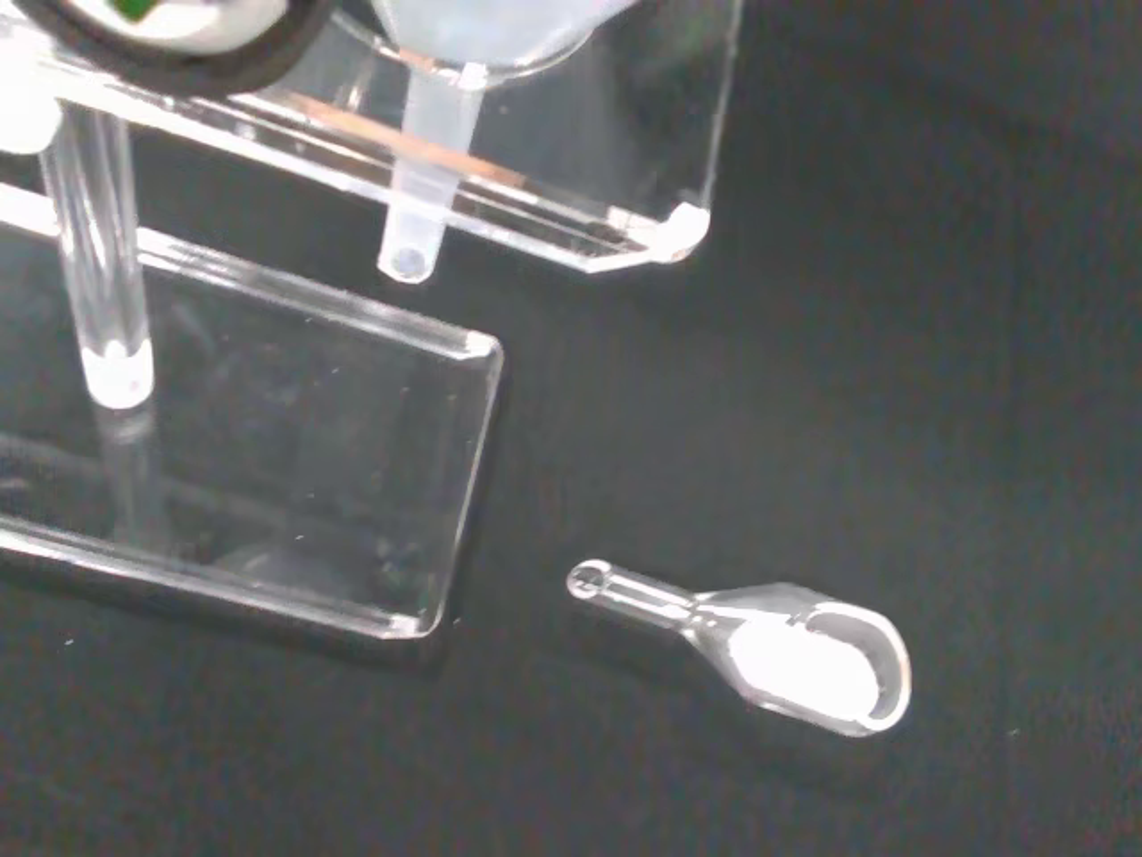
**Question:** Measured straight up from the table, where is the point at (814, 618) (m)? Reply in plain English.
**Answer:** It's 0.016 m up.

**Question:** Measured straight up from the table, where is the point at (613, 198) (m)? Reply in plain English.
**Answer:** Its height is 0.185 m.

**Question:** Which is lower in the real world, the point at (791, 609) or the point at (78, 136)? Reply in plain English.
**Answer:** It's the point at (791, 609).

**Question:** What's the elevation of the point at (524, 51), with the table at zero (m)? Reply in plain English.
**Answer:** It's 0.195 m up.

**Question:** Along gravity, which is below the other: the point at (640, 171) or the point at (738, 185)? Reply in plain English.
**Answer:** It's the point at (738, 185).

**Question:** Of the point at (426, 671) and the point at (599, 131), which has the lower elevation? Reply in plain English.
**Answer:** It's the point at (426, 671).

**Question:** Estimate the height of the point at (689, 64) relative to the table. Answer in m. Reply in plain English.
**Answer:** Its height is 0.189 m.

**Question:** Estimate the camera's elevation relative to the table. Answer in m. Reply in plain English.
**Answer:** It's 0.302 m up.

